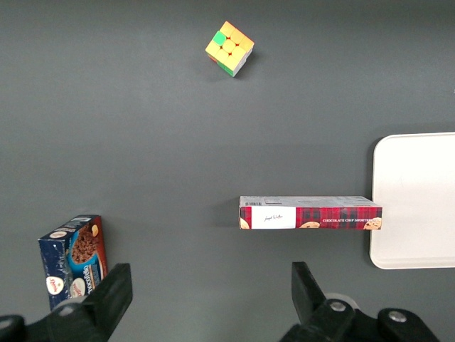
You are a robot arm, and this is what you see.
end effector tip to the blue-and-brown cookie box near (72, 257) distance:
0.384 meters
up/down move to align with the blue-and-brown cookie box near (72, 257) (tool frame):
down: 0.129 meters
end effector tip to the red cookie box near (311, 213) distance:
0.323 meters
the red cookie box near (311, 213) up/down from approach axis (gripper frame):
down: 0.058 meters
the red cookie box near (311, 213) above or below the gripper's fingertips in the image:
above
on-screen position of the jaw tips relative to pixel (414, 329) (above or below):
above
